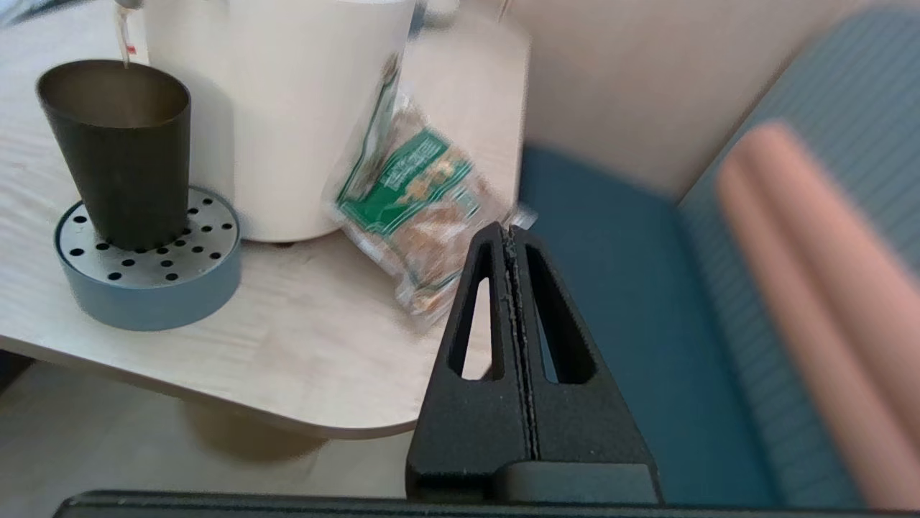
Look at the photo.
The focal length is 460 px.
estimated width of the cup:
79 mm
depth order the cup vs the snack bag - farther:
The snack bag
